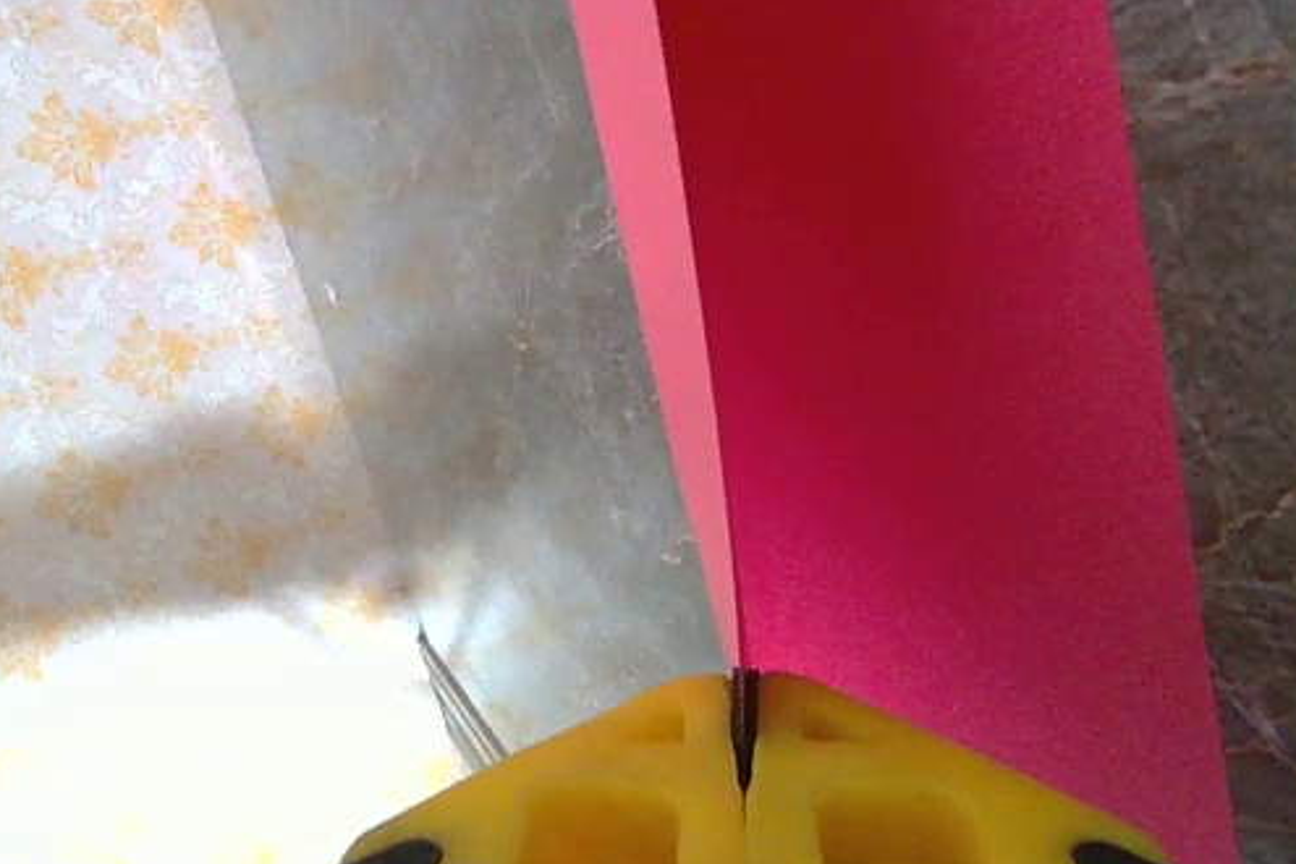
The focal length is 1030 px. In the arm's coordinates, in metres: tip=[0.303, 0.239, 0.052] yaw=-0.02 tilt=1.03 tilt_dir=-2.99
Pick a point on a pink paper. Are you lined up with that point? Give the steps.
Pink paper: pixel (938, 404)
Spot straight below the gripper: (948, 625)
Gap right in the image ≈ -0.008 m
Gap up in the image ≈ 0.023 m
Image right, in the arm's axes = (cos(yaw), sin(yaw)) = (cos(-0.02), sin(-0.02)) = (1.000, -0.020)
Image up, in the arm's axes = (-sin(yaw), cos(yaw)) = (0.020, 1.000)
Move = gap right × image right + gap up × image up = -0.008 × (1.000, -0.020) + 0.023 × (0.020, 1.000) = (-0.008, 0.023) m
New position = tip + move = (0.303, 0.239) + (-0.008, 0.023) = (0.295, 0.262) m
Length of the move = √((-0.008)² + 0.023²) = 0.024 m
Lined up (within 0.02 m)? 0.024 ≥ 0.02, so no
